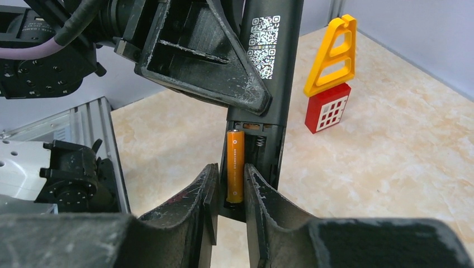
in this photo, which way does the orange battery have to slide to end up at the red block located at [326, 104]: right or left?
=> Right
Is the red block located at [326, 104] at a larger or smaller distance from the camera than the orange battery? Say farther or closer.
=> Farther
